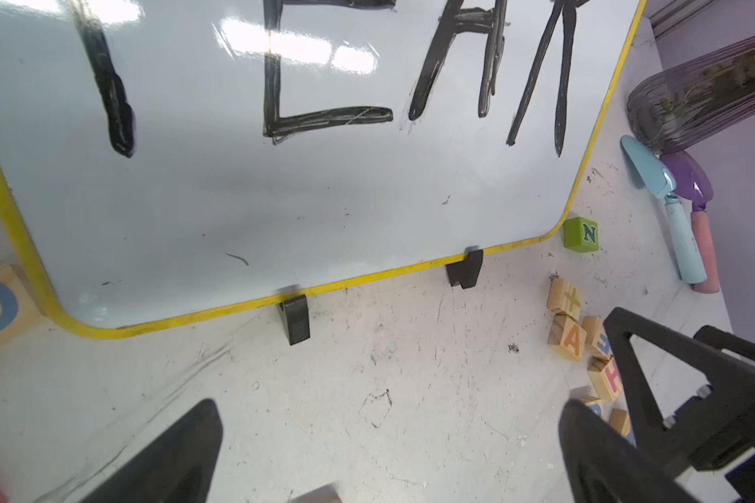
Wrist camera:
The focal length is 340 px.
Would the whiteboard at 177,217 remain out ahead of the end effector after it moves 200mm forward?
No
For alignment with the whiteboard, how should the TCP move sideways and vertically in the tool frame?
Left 102mm / up 21mm
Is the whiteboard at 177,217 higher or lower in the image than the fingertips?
Higher
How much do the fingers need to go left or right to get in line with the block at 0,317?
Left 185mm
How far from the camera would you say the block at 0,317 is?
~157mm
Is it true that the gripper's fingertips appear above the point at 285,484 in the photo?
Yes
